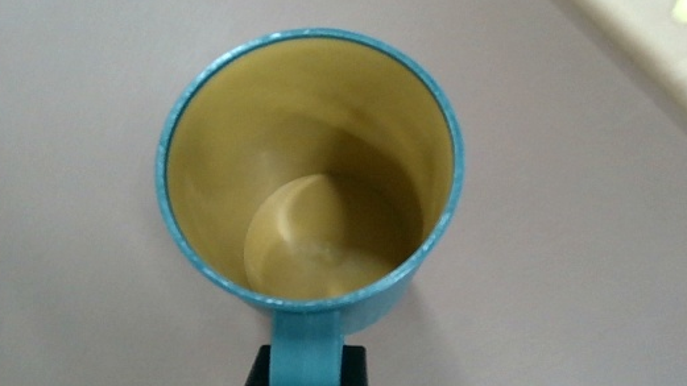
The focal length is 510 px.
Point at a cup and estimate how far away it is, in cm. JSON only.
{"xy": [310, 165], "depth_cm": 20.6}
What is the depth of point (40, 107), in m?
0.287
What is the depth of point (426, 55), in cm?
30.1
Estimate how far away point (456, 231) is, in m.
0.263
